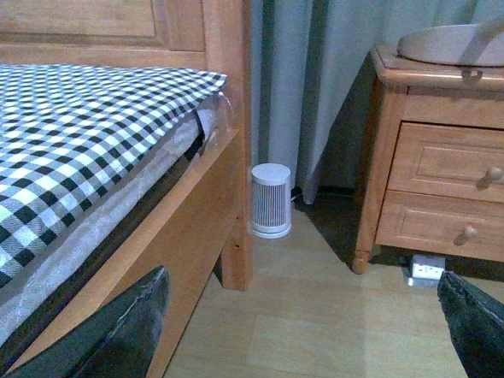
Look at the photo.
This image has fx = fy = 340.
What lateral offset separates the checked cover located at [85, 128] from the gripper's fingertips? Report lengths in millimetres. 170 to the left
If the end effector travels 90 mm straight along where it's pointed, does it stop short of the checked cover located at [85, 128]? yes
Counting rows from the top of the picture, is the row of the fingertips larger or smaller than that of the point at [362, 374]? smaller
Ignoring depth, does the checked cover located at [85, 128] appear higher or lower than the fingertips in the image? higher
